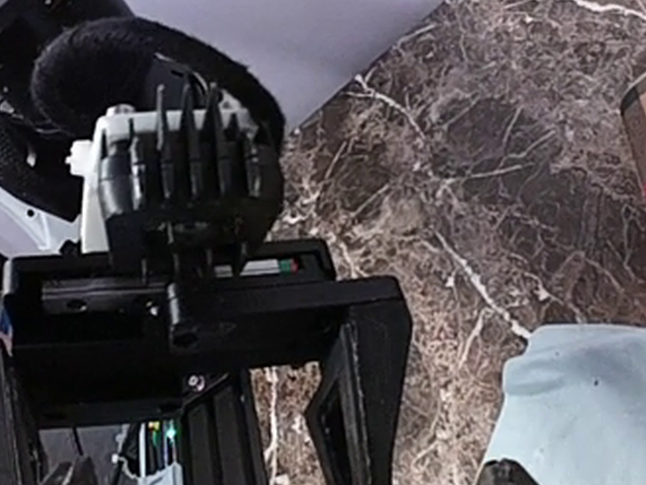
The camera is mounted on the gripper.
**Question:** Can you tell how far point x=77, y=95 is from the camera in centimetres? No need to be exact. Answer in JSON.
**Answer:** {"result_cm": 21}

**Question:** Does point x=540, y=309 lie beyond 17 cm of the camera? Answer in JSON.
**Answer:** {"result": true}

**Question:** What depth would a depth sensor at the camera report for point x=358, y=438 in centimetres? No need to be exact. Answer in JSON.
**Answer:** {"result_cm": 18}

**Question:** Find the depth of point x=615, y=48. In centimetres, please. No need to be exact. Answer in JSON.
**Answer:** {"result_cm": 45}

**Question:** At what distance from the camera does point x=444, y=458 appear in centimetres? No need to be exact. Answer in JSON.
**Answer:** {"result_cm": 37}

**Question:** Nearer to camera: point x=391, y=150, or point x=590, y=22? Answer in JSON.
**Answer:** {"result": "point x=590, y=22"}

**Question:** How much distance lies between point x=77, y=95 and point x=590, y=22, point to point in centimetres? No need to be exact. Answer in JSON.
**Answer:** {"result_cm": 42}

